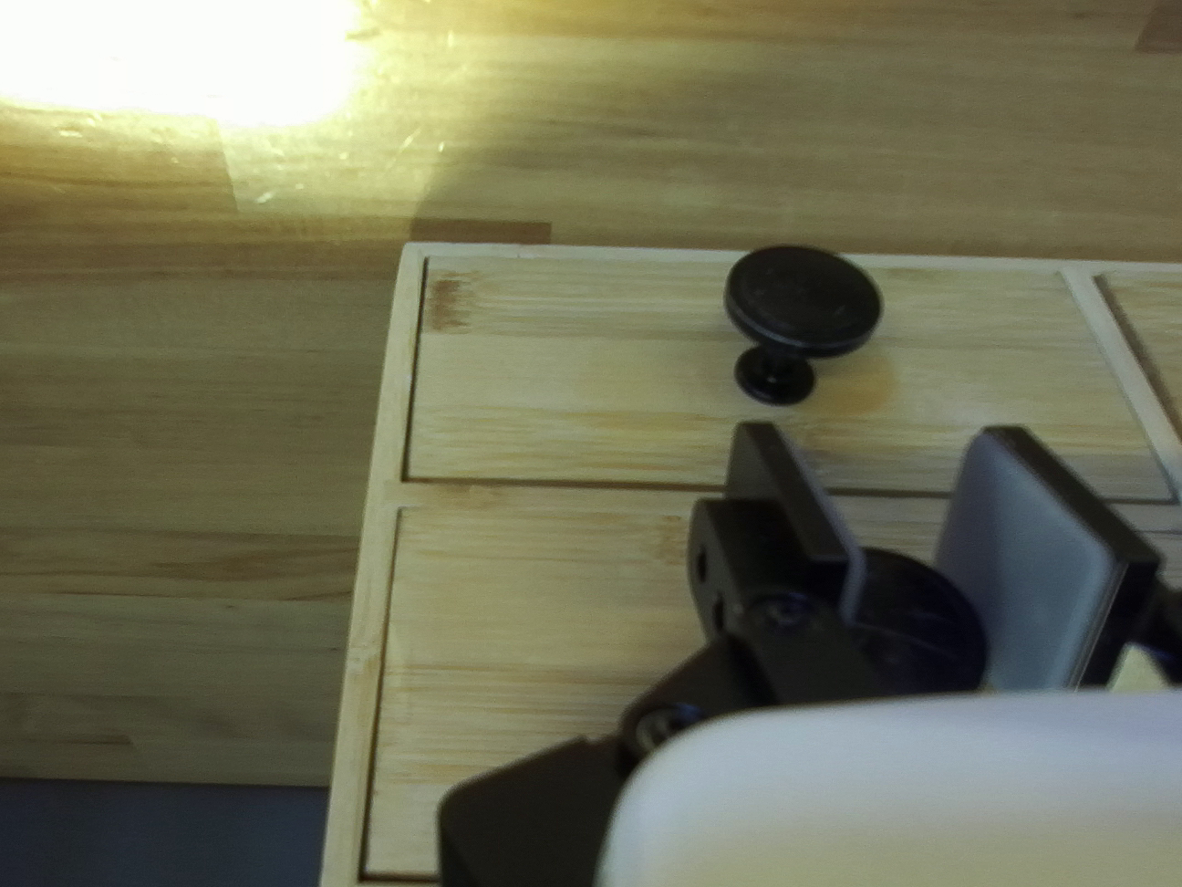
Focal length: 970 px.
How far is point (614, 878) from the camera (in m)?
0.070
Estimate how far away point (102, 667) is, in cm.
44.1
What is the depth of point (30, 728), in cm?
49.4
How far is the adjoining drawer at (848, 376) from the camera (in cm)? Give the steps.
Actual size ≈ 15.5 cm
Opposite edges: (416, 364), (1117, 385)
Size in the image = √((1117 - 416)² + (385 - 364)²) = 701 px
Distance from the camera = focal length · actual size / size in the image = 970 · 15.5 / 701 = 21.4 cm
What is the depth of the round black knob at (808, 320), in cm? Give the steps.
Actual size ≈ 3.0 cm
Opposite edges: (740, 331), (880, 310)
Size in the image = √((880 - 740)² + (331 - 310)²) = 142 px
Distance from the camera = focal length · actual size / size in the image = 970 · 3.0 / 142 = 20.5 cm
